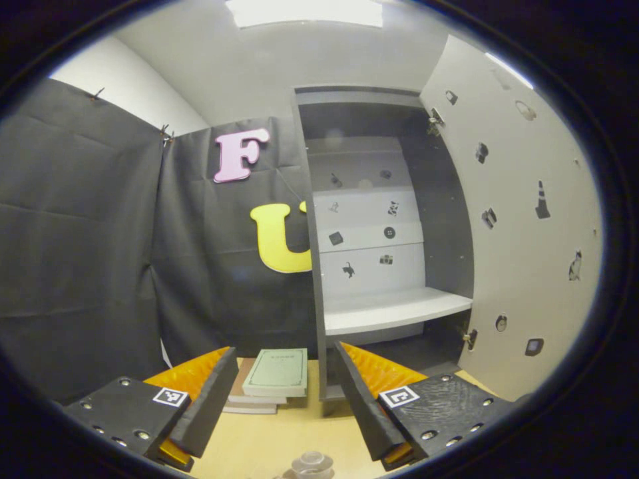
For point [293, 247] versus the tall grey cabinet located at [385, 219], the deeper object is point [293, 247].
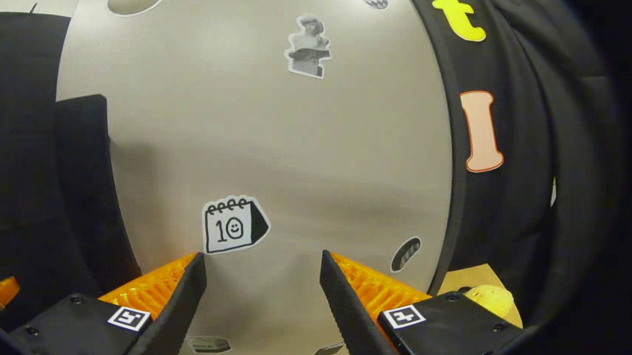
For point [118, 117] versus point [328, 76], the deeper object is point [328, 76].
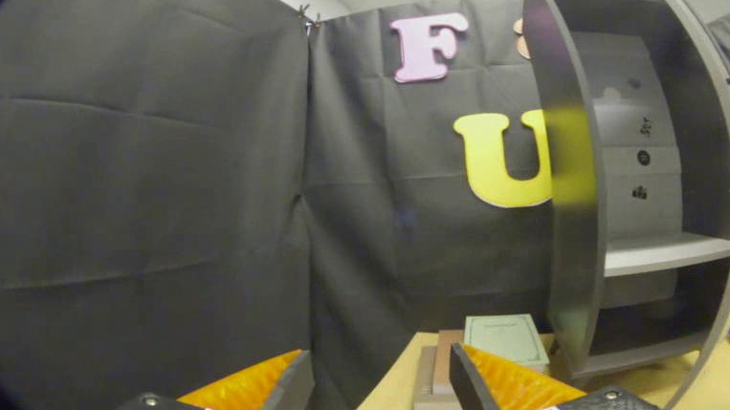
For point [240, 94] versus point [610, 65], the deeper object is point [240, 94].
